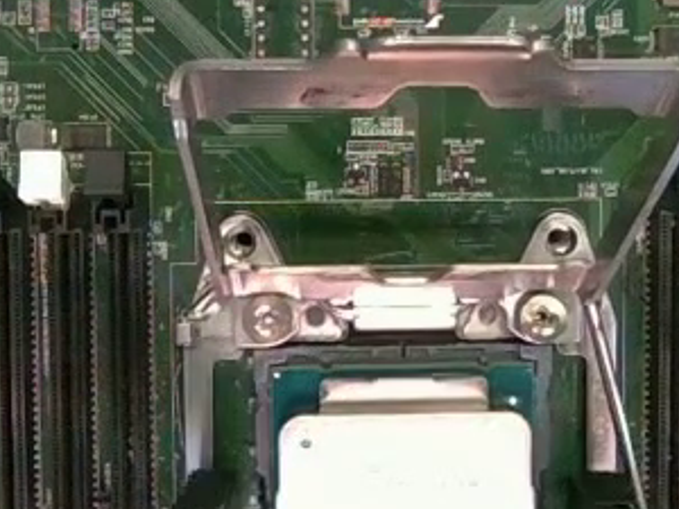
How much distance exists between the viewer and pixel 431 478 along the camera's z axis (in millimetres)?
151

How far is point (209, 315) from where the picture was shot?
157 mm

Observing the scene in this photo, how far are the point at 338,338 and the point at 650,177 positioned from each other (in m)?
0.060

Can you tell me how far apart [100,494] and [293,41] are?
0.281 feet

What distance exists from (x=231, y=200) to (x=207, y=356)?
0.027 meters

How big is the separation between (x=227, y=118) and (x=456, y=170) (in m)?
0.041

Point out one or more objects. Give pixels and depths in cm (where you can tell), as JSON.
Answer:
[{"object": "thin locking lever", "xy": [609, 392], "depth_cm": 16.0}, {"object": "cpu cover", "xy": [428, 73]}]

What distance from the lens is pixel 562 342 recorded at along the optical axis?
15.8 centimetres

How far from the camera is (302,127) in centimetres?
15.6

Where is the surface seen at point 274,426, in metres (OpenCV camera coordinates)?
(-0.011, 0.029, 0.156)

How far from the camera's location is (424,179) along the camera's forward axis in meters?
0.157

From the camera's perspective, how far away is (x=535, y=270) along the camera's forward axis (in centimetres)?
15.7

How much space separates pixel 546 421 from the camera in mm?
159

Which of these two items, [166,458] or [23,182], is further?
[166,458]

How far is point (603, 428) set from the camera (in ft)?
0.528

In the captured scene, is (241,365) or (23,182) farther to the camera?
(241,365)

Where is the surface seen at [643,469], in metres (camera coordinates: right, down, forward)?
(0.054, 0.038, 0.163)
